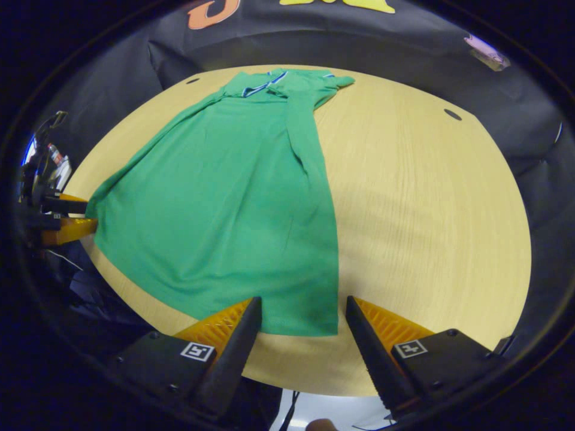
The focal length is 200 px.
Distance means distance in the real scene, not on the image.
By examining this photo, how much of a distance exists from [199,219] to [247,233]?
5.4 cm

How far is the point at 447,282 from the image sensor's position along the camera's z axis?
0.12 m

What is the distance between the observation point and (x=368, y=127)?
23.1 centimetres

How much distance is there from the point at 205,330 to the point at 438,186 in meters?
0.27

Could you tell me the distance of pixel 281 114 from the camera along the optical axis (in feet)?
0.83

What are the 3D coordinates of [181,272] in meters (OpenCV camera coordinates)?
(-0.098, 0.057, 0.150)

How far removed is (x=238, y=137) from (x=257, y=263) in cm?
18.6

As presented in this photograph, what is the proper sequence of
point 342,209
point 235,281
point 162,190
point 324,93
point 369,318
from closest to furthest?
point 369,318
point 235,281
point 342,209
point 162,190
point 324,93

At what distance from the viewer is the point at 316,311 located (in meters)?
0.13

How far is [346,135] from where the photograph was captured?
0.728 ft

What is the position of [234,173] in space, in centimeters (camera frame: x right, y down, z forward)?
(-5.8, -5.1, 19.9)

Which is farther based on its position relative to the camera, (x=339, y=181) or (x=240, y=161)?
(x=240, y=161)

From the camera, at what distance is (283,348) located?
0.12 meters

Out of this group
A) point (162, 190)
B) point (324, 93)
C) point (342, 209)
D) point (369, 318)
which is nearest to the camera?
point (369, 318)

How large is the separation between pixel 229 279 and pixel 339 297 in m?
0.09

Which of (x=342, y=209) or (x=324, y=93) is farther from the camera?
(x=324, y=93)

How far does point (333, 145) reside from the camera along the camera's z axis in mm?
213

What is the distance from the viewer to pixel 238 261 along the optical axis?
153 millimetres

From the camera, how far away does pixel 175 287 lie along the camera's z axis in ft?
0.47

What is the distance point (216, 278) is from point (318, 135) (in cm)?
21.7

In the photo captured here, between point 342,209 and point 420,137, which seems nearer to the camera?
point 342,209

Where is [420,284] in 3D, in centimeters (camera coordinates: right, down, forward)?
(11.4, 6.7, 12.6)
